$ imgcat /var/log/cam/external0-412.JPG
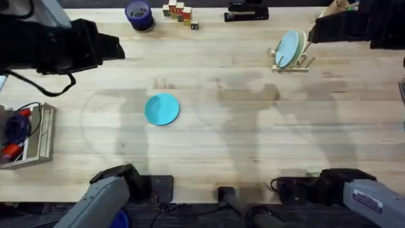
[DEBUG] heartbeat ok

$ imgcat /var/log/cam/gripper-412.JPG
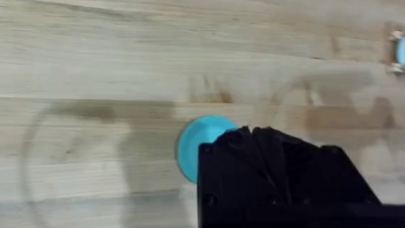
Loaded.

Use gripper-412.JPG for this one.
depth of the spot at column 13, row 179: 0.33 m.
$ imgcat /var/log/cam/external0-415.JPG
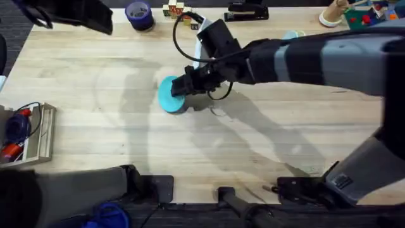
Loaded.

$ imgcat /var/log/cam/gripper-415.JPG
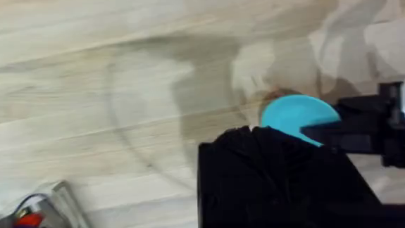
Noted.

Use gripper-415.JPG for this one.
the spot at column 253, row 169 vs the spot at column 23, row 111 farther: The spot at column 23, row 111.
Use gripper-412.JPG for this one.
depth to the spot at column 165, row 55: 0.40 m.
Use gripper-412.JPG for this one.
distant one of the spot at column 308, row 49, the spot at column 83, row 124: The spot at column 308, row 49.
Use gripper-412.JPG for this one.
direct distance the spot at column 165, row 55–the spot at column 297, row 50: 0.25 m.
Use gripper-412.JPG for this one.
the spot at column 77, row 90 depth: 0.36 m.
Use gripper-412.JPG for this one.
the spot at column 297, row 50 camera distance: 0.48 m.
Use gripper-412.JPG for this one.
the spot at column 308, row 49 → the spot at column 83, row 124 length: 0.41 m.
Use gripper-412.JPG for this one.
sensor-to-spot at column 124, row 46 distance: 0.39 m.
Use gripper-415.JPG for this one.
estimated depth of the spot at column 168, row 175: 0.45 m.
